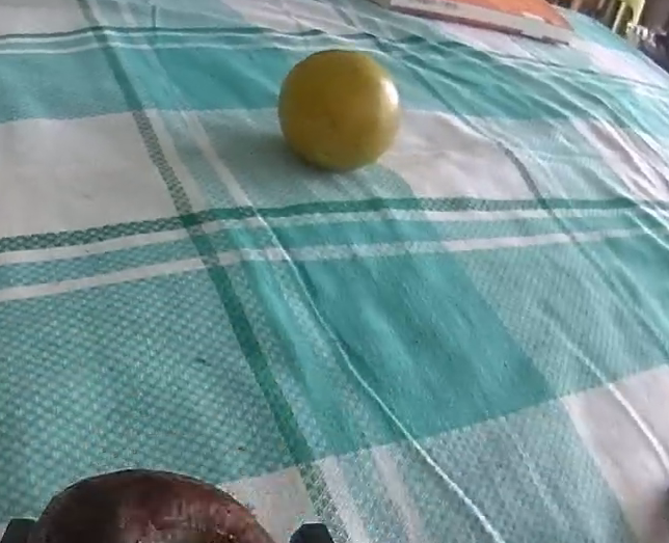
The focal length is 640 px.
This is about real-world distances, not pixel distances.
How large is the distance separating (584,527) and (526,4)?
1.606 ft

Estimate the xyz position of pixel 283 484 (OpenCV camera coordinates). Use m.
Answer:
(-0.012, 0.052, 0.151)

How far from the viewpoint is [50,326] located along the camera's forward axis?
16.6cm

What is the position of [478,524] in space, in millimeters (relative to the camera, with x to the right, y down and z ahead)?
(41, 65, 159)

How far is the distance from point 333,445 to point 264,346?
0.037m

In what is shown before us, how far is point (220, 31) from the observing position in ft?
1.151

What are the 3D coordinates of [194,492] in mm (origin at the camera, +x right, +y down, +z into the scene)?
(-22, 36, 97)

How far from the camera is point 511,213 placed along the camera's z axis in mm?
284

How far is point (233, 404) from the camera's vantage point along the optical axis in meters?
0.165

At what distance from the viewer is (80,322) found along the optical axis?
16.9cm

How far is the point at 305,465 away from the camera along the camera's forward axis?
0.515 feet

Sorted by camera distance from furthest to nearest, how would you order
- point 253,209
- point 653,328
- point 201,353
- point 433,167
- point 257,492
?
point 433,167
point 653,328
point 253,209
point 201,353
point 257,492

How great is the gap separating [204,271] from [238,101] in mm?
121

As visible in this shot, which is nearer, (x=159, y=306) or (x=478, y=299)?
(x=159, y=306)

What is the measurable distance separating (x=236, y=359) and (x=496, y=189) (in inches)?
6.61

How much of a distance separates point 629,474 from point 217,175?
0.592ft

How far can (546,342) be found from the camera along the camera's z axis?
225 millimetres

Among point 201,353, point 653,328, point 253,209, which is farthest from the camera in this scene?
point 653,328

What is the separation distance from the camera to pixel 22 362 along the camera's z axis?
0.506 feet

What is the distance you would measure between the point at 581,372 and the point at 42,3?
0.345 m

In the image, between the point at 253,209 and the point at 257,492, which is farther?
the point at 253,209

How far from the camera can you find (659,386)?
229 mm

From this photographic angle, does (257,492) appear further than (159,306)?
No
